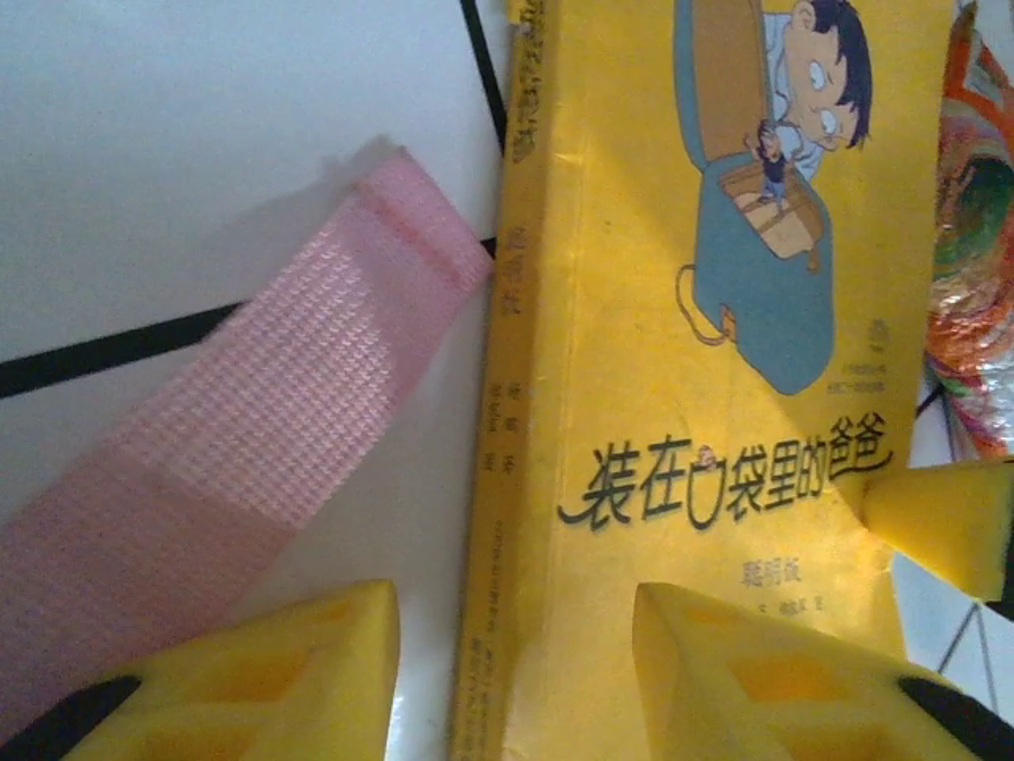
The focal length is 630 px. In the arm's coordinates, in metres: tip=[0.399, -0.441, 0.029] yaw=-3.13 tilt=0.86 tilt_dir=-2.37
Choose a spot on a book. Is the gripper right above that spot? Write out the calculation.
Book: at (634, 317)
Spot straight below the gripper: (496, 606)
Gap right in the image ≈ 0.027 m
Gap up in the image ≈ 0.048 m
Image right, in the arm's axes = (cos(yaw), sin(yaw)) = (cos(-3.13), sin(-3.13)) = (-1.000, -0.012)
Image up, in the arm's axes = (-sin(yaw), cos(yaw)) = (0.012, -1.000)
Move = gap right * image right + gap up * image up = 0.027 * (-1.000, -0.012) + 0.048 * (0.012, -1.000) = (-0.026, -0.048) m
Goal = tip + move = (0.399, -0.441) + (-0.026, -0.048) = (0.373, -0.489) m
Distance to move = sqrt((-0.026)^2 + (-0.048)^2) = 0.055 m
Lined up (within 0.02 m)? 0.055 >= 0.02, so no
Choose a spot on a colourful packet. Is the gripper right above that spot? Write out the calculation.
Colourful packet: at (975, 238)
Spot straight below the gripper: (496, 606)
Gap right in the image ≈ 0.183 m
Gap up in the image ≈ 0.092 m
Image right, in the arm's axes = (cos(yaw), sin(yaw)) = (cos(-3.13), sin(-3.13)) = (-1.000, -0.012)
Image up, in the arm's axes = (-sin(yaw), cos(yaw)) = (0.012, -1.000)
Move = gap right * image right + gap up * image up = 0.183 * (-1.000, -0.012) + 0.092 * (0.012, -1.000) = (-0.182, -0.094) m
Goal = tip + move = (0.399, -0.441) + (-0.182, -0.094) = (0.217, -0.535) m
Distance to move = sqrt((-0.182)^2 + (-0.094)^2) = 0.205 m
Lined up (within 0.02 m)? 0.205 >= 0.02, so no
